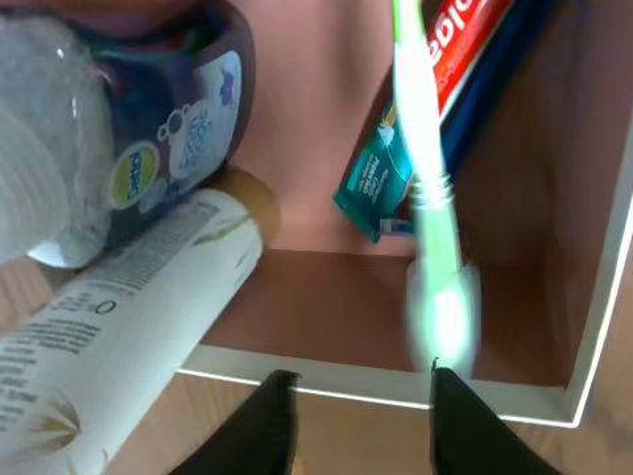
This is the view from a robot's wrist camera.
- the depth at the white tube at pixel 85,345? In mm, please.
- 127 mm
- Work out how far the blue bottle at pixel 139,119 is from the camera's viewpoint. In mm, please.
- 130 mm
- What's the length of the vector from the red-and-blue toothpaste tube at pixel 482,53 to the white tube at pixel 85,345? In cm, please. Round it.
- 17 cm
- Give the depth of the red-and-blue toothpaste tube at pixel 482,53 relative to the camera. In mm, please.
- 159 mm
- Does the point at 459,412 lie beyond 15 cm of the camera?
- nope
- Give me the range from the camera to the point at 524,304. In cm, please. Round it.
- 18 cm
